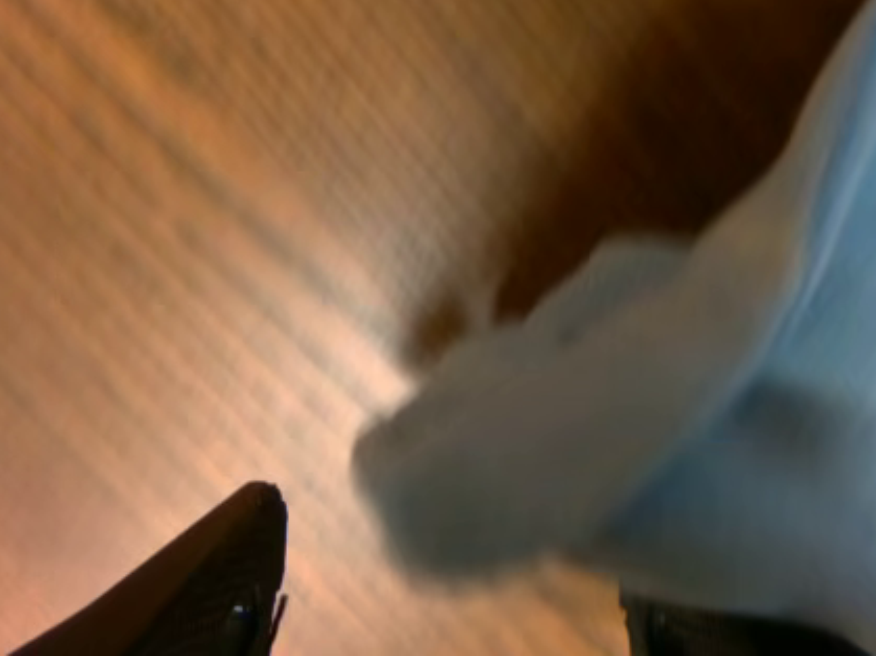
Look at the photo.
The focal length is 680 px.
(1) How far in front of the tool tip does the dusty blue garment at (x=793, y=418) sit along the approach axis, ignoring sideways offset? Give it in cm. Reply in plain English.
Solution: Roughly 1.2 cm ahead of the tips.
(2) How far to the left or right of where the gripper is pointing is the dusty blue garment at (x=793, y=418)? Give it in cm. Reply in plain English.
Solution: About 5.1 cm right.
